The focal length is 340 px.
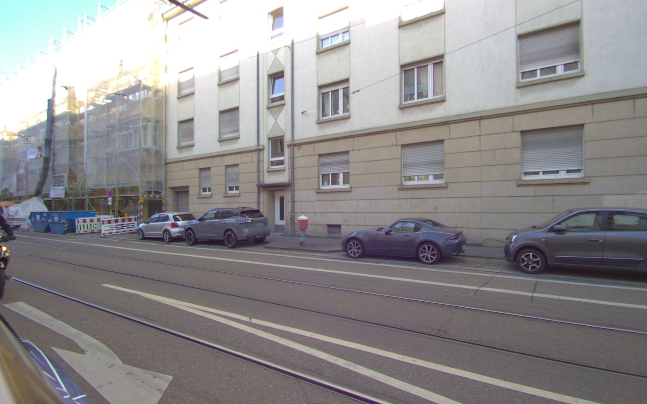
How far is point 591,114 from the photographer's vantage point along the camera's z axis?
1027 centimetres

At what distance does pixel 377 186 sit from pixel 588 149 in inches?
278

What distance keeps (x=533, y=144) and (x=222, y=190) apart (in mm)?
15511

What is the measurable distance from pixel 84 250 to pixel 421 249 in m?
12.9

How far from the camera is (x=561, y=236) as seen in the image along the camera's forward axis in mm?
7582

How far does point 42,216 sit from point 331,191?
2322 centimetres

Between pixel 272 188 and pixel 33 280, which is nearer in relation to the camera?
pixel 33 280

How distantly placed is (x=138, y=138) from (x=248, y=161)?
8529 mm

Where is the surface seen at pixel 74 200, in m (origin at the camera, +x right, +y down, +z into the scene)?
(-19.84, -0.05, 27.32)

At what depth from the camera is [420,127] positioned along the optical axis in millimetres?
13228

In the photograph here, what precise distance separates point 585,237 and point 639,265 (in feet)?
3.27

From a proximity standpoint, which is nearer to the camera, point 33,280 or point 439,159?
point 33,280

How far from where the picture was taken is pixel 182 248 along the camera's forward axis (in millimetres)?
14430

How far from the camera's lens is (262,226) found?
1424 cm

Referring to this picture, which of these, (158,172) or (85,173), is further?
(85,173)

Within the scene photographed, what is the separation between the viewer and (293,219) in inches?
656

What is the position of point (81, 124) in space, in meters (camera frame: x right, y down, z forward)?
(-21.84, -6.85, 30.98)

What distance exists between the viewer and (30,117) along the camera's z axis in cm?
3338

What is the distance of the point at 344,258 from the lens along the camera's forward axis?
10867mm

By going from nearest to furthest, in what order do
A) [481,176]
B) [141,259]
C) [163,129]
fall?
1. [141,259]
2. [481,176]
3. [163,129]

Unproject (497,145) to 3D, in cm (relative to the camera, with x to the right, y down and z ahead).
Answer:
(623, -187, 1170)

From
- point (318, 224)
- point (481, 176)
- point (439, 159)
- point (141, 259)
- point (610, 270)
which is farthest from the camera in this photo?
point (318, 224)

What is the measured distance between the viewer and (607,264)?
7192mm
